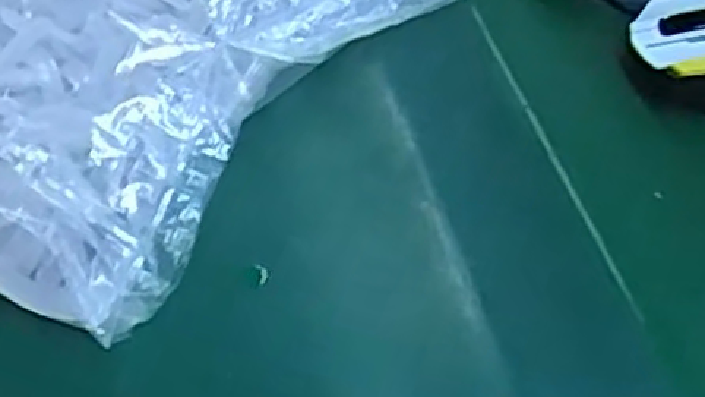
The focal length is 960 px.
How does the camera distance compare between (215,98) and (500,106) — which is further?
(500,106)

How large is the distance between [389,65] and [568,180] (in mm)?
86

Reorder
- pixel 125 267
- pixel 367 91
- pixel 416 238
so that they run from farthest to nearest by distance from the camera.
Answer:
pixel 367 91
pixel 416 238
pixel 125 267

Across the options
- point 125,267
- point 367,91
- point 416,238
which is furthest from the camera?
point 367,91

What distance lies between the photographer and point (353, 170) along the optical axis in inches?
14.32

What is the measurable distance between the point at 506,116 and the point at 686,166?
73 mm

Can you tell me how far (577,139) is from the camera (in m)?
0.392

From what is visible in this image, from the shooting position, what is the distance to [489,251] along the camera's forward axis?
343mm

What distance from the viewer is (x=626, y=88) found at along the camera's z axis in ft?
1.317

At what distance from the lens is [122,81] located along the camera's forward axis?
1.133ft

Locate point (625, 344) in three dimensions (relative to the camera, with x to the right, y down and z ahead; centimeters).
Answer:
(9.2, 5.0, 32.7)

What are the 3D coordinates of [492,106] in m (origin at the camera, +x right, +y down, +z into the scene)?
(0.058, -0.038, 0.398)

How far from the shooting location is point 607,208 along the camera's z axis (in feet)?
1.225

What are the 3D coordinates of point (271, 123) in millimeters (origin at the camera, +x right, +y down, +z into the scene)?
(-32, -30, 378)

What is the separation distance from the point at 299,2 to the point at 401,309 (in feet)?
0.433

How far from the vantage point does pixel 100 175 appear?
329 millimetres

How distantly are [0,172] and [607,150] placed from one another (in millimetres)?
231

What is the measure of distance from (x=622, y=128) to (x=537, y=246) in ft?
0.251

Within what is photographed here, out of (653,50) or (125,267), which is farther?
(653,50)

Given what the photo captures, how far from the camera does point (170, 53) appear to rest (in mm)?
348

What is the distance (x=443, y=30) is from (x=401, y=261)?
0.396 ft

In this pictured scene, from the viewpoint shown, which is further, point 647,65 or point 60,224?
point 647,65

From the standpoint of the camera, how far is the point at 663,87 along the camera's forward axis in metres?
0.394
